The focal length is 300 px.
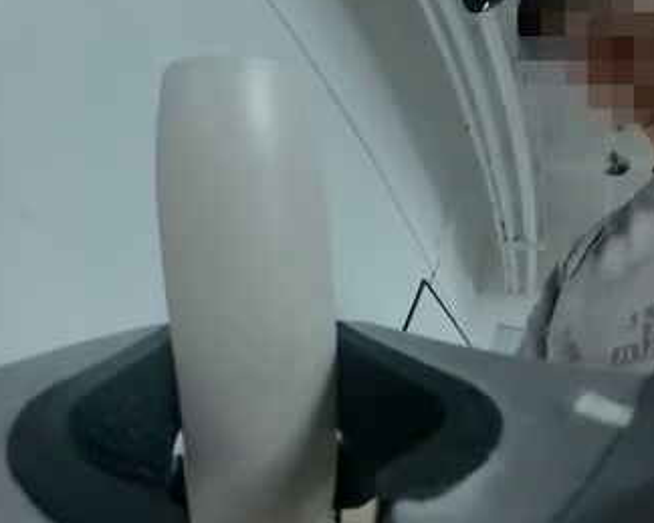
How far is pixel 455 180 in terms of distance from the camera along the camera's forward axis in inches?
98.09

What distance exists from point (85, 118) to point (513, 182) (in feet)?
7.80

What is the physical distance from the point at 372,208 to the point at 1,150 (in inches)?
58.36

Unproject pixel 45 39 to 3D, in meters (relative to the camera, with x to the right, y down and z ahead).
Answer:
(-0.653, -0.491, 0.387)

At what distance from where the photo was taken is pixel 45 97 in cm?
44.0

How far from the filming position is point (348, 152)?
1.32 m

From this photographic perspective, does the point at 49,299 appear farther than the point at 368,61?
No

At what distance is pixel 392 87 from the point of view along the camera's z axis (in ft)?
5.21

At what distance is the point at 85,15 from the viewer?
434 millimetres

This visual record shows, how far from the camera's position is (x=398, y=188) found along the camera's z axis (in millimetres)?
1730

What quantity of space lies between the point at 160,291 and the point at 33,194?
431 mm

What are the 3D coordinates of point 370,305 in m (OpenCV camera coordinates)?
(0.227, 0.234, 1.682)

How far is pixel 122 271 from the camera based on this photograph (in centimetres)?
70.3

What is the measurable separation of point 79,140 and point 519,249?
116.26 inches

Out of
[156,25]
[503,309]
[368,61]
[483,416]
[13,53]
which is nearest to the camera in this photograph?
[483,416]

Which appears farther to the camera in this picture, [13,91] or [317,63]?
[317,63]

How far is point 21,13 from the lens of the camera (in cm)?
31.6

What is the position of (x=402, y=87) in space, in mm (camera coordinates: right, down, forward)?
(507, -1018, 1679)

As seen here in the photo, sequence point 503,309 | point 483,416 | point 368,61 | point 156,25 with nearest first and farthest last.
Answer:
point 483,416
point 156,25
point 368,61
point 503,309

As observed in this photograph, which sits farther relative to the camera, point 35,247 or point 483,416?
point 35,247

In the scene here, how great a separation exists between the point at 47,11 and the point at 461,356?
95.0cm

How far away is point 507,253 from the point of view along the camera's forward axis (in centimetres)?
262.2

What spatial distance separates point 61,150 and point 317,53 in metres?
1.05
